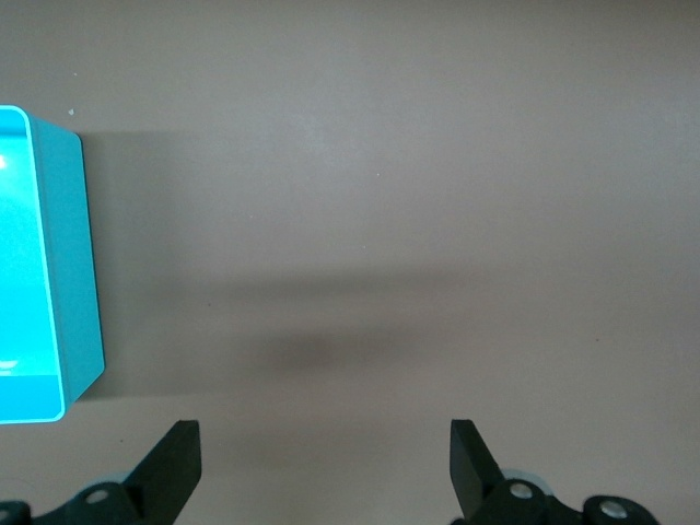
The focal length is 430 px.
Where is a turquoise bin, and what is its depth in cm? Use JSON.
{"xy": [35, 336], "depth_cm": 53.6}
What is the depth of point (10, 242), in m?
0.51
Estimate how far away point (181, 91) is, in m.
0.49
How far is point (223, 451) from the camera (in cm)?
58.1
